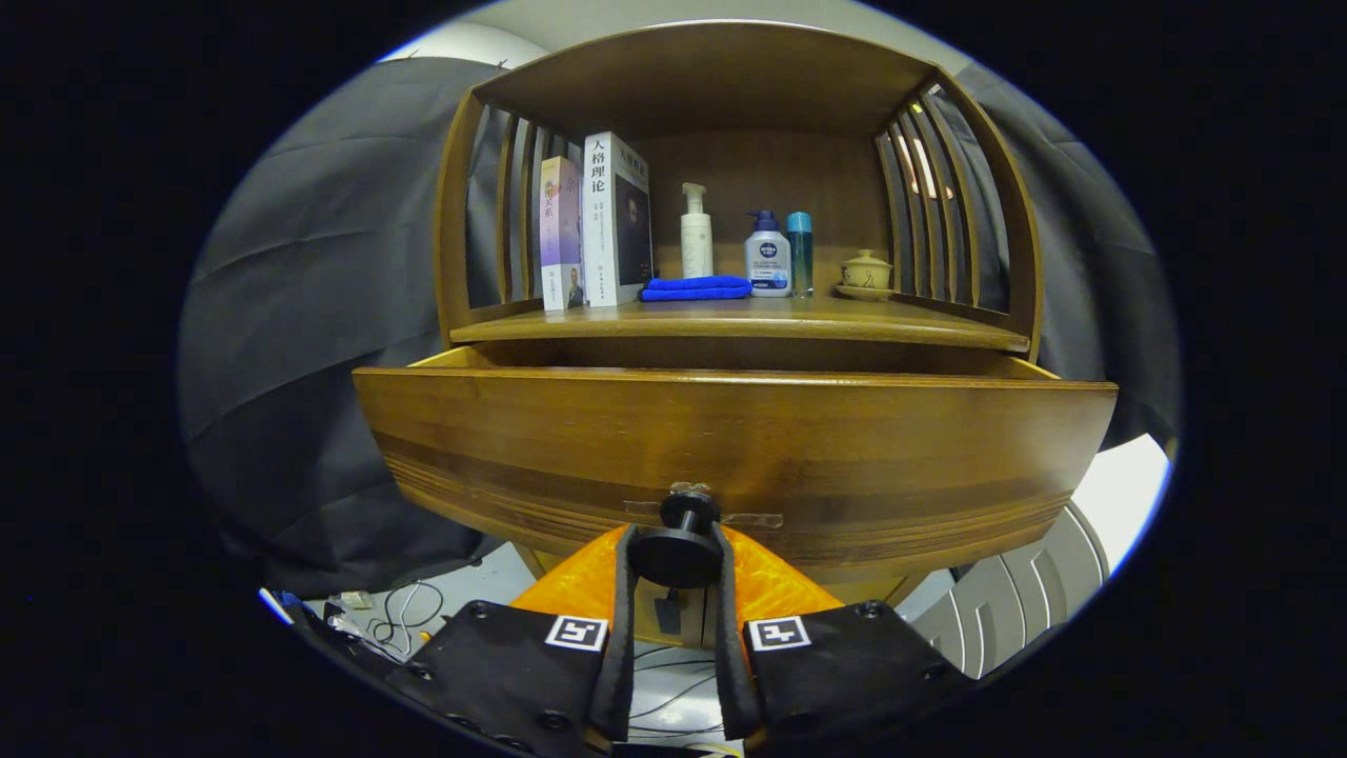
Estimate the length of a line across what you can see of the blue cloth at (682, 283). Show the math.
True size ≈ 12.6 cm
Edges: (646, 285), (748, 281)
Apparent size = √((748 - 646)² + (285 - 281)²) = 102 px
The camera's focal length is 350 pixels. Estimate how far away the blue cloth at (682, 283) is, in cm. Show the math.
Distance from the camera = focal length · true size / apparent size = 350 · 12.6 / 102 = 43.2 cm
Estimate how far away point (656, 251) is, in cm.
53.7
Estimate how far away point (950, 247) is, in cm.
27.6
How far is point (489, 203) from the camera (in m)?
0.703
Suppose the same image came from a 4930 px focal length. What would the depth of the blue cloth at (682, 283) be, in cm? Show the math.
Distance from the camera = focal length · true size / apparent size = 4930 · 12.6 / 102 = 609.0 cm
